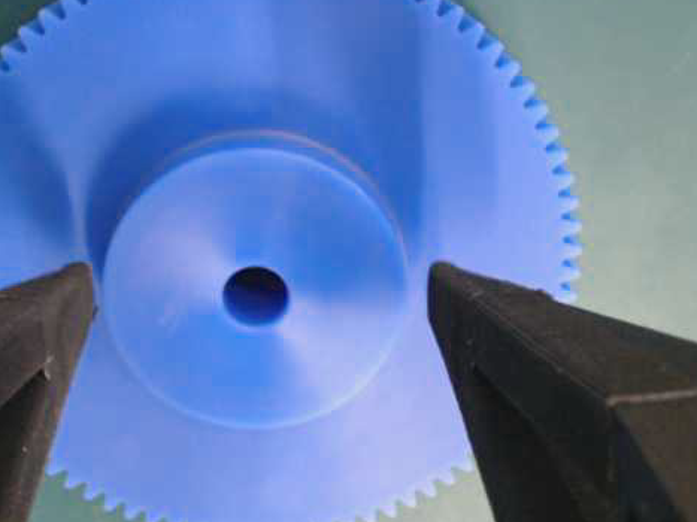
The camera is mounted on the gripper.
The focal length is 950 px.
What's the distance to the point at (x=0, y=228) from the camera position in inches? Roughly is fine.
7 inches.
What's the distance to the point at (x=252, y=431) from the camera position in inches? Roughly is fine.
8 inches.
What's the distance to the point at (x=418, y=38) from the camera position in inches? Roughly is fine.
7 inches.
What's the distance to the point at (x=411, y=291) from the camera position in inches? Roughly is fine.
7 inches.
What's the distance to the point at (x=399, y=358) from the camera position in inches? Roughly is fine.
8 inches.
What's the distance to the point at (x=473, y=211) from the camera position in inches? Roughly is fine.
7 inches.
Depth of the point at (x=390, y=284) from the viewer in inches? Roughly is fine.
7 inches.
